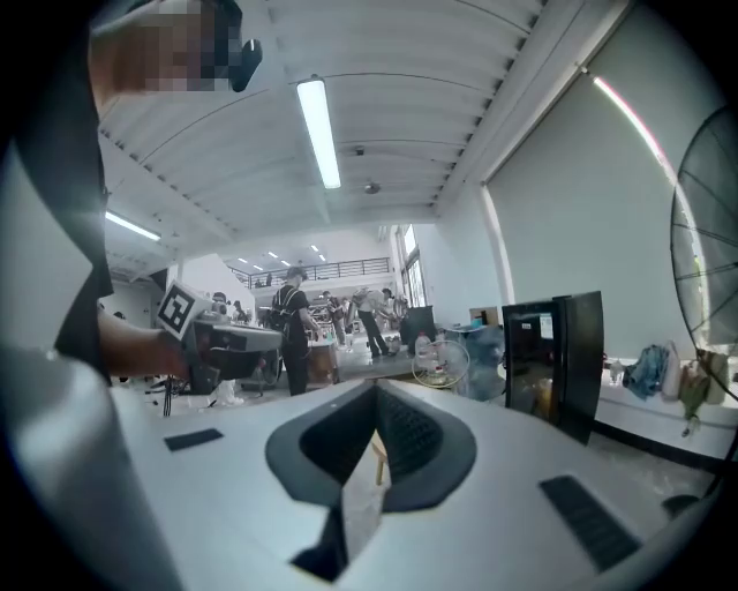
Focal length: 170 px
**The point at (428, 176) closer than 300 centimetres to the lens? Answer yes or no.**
Yes

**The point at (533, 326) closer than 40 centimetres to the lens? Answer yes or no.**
No

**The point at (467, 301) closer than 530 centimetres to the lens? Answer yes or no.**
Yes

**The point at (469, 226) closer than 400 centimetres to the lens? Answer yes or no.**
Yes

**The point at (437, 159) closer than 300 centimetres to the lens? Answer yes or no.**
Yes

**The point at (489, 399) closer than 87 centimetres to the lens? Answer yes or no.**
No

